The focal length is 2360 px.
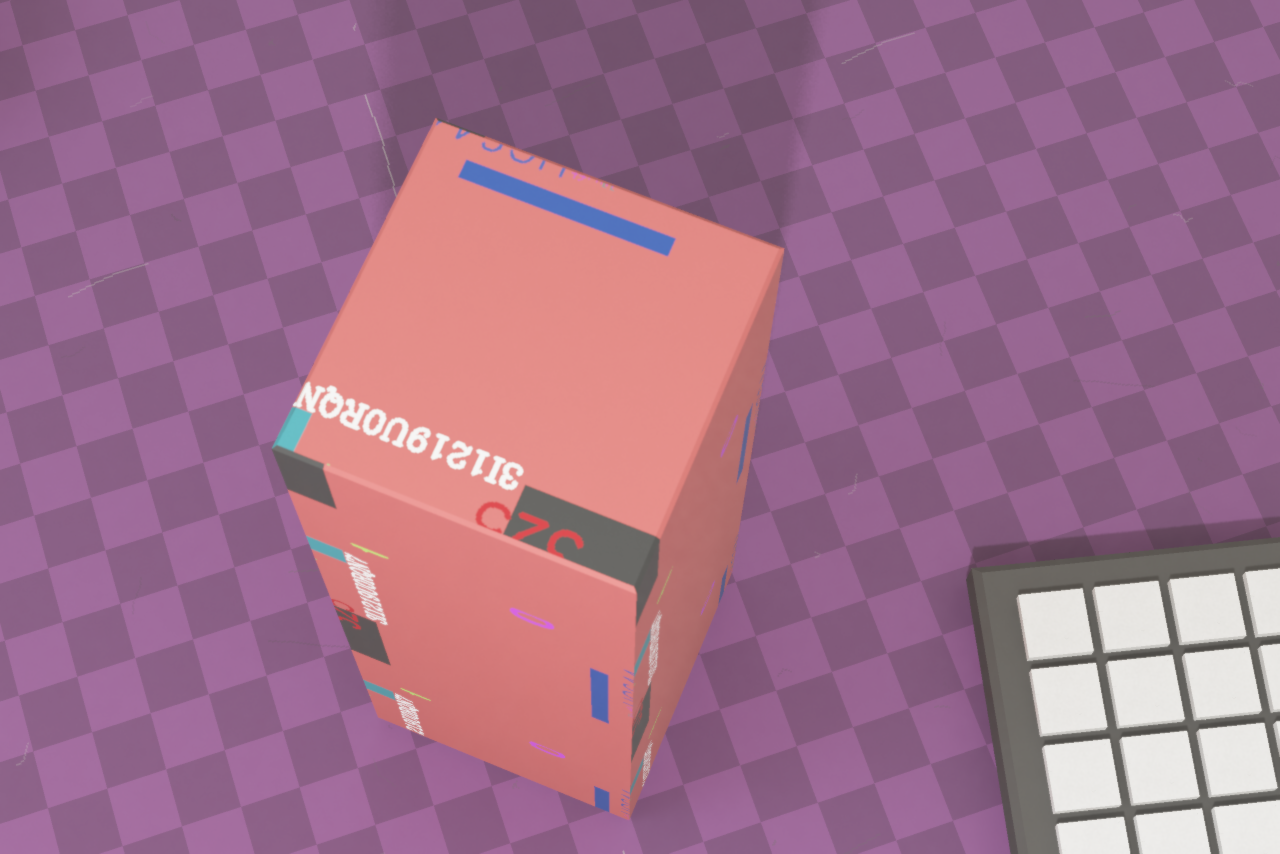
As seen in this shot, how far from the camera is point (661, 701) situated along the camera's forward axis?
0.54 m

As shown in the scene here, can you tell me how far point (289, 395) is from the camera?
0.62 metres

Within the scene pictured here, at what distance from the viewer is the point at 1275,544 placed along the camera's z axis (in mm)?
590

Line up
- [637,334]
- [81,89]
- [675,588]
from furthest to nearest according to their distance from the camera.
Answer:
[81,89]
[675,588]
[637,334]

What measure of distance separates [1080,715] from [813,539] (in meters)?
0.08

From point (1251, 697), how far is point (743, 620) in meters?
0.13

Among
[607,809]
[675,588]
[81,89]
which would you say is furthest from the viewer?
[81,89]

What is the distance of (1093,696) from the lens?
1.881 feet

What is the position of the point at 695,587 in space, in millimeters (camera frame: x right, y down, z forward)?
(12, 34, 507)

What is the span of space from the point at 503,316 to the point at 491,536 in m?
0.04

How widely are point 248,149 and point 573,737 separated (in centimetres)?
21.1

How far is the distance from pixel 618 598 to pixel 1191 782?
221mm

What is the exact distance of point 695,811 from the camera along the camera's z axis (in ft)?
1.90

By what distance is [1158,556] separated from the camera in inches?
23.19

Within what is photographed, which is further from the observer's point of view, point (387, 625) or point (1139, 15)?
point (1139, 15)

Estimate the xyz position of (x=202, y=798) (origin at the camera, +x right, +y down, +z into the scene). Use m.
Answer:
(-0.107, 0.091, 0.579)

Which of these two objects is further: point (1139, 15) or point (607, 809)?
point (1139, 15)

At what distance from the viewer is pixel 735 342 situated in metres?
0.41

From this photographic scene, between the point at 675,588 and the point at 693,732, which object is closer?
the point at 675,588

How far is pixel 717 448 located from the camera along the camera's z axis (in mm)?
437

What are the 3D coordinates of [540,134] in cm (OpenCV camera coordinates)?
(-2.7, -8.0, 64.4)

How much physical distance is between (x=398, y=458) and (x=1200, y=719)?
0.840 ft

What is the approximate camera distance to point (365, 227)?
2.079 feet
